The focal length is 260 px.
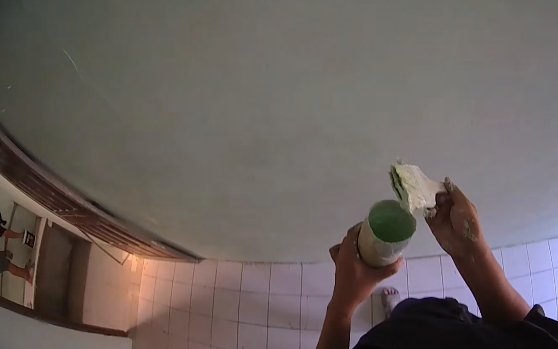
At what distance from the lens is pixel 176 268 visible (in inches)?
75.56

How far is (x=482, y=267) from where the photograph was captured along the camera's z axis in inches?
10.99

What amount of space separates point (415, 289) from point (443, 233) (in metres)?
1.19

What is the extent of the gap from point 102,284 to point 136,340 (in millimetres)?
801

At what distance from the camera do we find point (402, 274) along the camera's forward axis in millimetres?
1273

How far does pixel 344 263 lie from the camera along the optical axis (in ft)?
1.38

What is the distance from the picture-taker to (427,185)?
0.33m

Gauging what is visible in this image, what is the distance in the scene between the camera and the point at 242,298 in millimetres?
1571

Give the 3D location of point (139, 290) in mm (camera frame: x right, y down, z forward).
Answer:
(-1308, 979, 1904)

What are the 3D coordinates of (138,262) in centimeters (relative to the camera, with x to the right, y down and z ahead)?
(-138.5, 78.8, 209.8)

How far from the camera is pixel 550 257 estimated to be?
34.35 inches

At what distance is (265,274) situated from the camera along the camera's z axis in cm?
161.2

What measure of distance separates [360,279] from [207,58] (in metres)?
0.54

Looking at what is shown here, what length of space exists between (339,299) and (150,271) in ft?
7.00

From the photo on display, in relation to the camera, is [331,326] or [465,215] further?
[331,326]

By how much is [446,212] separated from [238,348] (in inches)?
63.18

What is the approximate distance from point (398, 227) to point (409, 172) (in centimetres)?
16.9

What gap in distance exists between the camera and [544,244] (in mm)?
922

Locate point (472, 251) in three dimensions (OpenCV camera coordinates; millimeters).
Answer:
(278, 113, 288)
